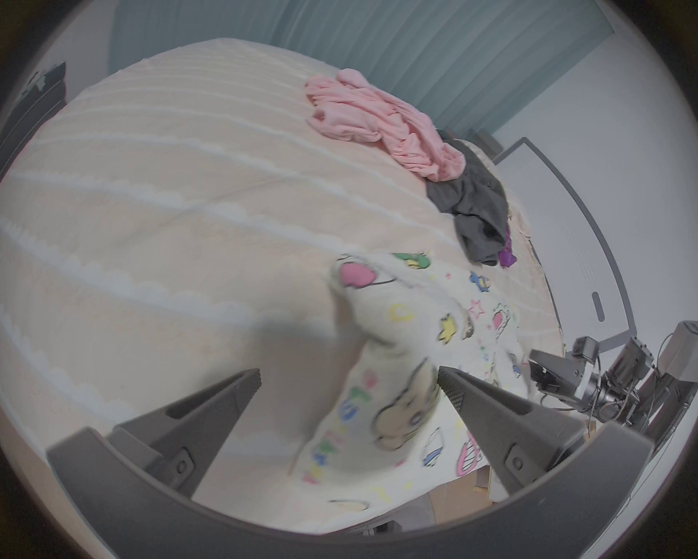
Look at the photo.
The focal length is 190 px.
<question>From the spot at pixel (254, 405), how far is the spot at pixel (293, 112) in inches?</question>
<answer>15 inches</answer>
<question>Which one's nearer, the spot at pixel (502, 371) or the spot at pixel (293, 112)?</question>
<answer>The spot at pixel (502, 371)</answer>
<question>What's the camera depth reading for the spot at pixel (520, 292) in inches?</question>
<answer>16 inches</answer>
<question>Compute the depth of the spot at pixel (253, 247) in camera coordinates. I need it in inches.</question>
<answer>5 inches</answer>
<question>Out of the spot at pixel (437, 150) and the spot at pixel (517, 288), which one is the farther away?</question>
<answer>The spot at pixel (517, 288)</answer>
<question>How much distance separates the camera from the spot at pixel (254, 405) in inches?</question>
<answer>4 inches</answer>
